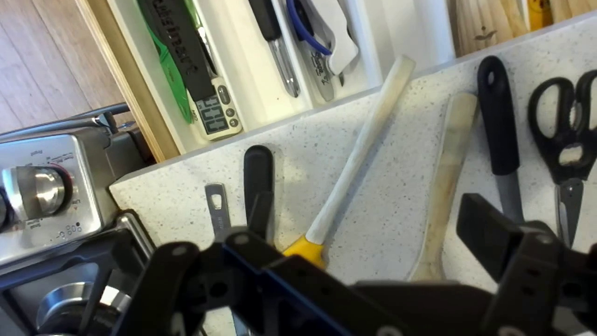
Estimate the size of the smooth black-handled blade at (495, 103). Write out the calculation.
Real size ≈ 11.7 cm
Opposite edges: (487, 57), (509, 174)
Size in the image = √((509 - 487)² + (174 - 57)²) = 119 px
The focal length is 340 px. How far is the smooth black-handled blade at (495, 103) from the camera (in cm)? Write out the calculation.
Distance = focal length · real size / size in the image = 340 · 11.7 / 119 = 33.4 cm
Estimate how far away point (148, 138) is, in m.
0.421
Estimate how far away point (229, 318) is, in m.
0.424
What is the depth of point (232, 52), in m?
0.468
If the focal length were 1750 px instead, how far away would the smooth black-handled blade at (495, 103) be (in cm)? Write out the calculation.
Distance = focal length · real size / size in the image = 1750 · 11.7 / 119 = 172.1 cm
